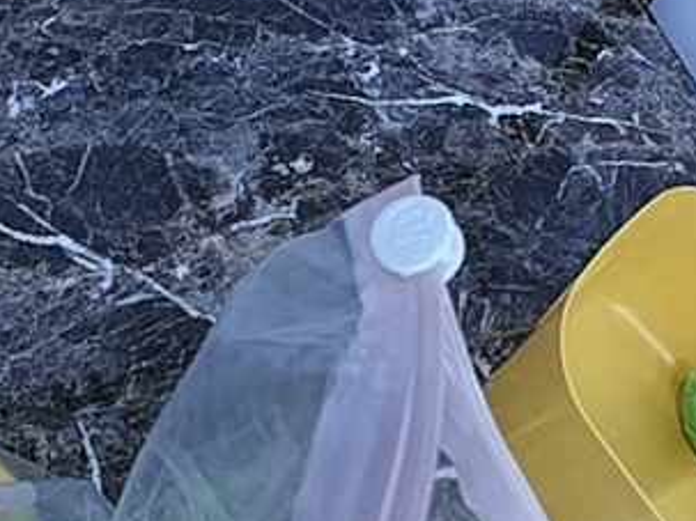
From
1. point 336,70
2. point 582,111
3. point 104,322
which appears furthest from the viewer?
point 582,111

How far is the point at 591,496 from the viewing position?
0.343m

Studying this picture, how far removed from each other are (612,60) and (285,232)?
15.16 inches

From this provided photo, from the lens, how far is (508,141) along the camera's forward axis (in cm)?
56.1

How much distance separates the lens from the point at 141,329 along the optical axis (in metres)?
0.393

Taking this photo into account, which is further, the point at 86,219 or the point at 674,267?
the point at 674,267

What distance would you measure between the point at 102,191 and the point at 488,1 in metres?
0.380

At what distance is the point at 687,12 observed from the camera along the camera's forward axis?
0.777 metres

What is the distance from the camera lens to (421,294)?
137mm

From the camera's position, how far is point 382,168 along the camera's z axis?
503 millimetres

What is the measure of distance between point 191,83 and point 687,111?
46.1 centimetres

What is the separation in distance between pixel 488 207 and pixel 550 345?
19.0 cm

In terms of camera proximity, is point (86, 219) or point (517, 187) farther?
point (517, 187)

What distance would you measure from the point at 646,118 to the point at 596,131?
0.074 metres

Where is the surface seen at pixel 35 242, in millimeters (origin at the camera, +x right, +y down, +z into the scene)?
(-164, -11, 393)

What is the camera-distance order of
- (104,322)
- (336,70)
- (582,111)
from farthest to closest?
(582,111)
(336,70)
(104,322)

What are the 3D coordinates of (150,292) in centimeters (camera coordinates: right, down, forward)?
(-10.3, 1.6, 40.5)

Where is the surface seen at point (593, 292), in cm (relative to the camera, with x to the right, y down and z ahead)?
(15.9, 2.0, 49.5)

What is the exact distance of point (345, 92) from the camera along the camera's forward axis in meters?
0.525

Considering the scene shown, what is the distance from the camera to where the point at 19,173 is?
40.8 centimetres

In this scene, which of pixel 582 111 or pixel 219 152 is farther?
pixel 582 111

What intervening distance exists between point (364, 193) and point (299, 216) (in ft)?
0.157

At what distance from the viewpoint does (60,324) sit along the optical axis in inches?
14.88
